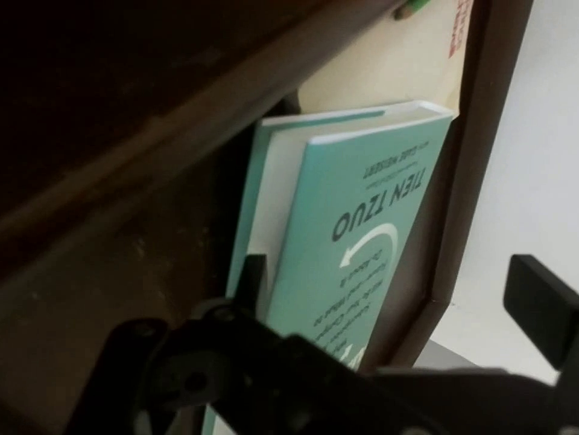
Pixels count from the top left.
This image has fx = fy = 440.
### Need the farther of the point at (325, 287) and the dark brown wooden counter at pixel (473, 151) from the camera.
The dark brown wooden counter at pixel (473, 151)

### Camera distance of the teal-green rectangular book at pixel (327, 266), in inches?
About 7.9 in

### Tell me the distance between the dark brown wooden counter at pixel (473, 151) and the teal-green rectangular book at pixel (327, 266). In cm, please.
About 28.1 cm

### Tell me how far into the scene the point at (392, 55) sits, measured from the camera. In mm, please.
About 224 mm

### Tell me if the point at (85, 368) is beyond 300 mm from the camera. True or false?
False

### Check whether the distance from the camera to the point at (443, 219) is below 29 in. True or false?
True

